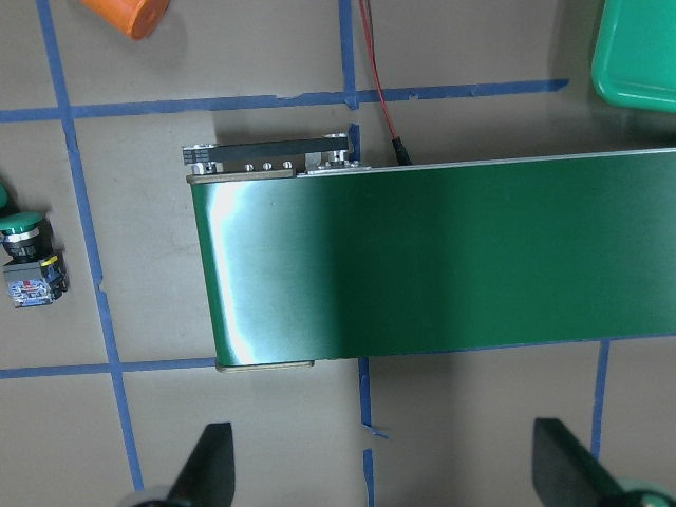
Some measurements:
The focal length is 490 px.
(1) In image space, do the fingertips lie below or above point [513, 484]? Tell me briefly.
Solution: In the 2D image, the fingertips are above point [513, 484].
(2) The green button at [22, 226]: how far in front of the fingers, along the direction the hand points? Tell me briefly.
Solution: Something like 249 millimetres.
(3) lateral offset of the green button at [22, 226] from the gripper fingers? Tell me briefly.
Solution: 277 millimetres to the left.
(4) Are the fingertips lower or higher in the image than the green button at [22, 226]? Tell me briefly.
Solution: The fingertips are lower in the image.
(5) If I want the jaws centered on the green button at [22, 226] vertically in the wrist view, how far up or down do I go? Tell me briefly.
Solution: Go 53 millimetres up.
